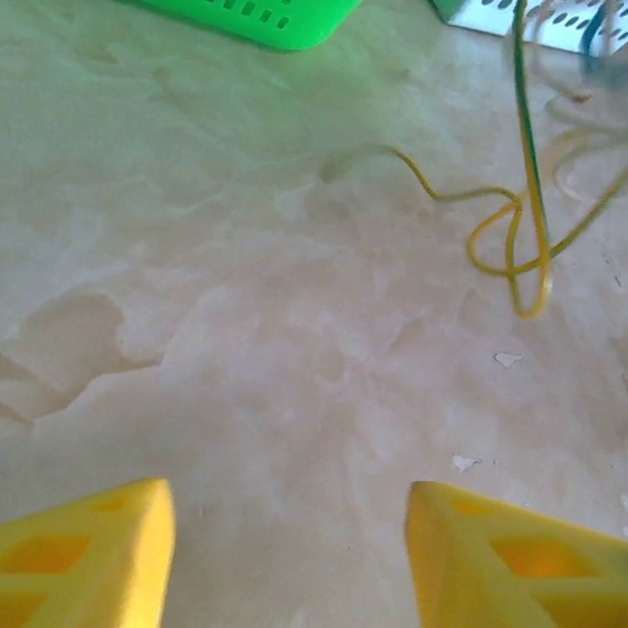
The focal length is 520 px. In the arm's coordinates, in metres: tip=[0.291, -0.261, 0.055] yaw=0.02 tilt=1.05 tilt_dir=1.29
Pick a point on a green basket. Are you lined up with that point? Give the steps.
Green basket: at (289, 25)
Spot straight below the gripper: (211, 533)
Gap right in the image ≈ 0.008 m
Gap up in the image ≈ 0.182 m
Image right, in the arm's axes = (cos(yaw), sin(yaw)) = (cos(0.02), sin(0.02)) = (1.000, 0.020)
Image up, in the arm's axes = (-sin(yaw), cos(yaw)) = (-0.020, 1.000)
Move = gap right * image right + gap up * image up = 0.008 * (1.000, 0.020) + 0.182 * (-0.020, 1.000) = (0.004, 0.182) m
Goal = tip + move = (0.291, -0.261) + (0.004, 0.182) = (0.295, -0.079) m
Length of the move = sqrt(0.004^2 + 0.182^2) = 0.182 m
Lined up (within 0.02 m)? 0.182 >= 0.02, so no
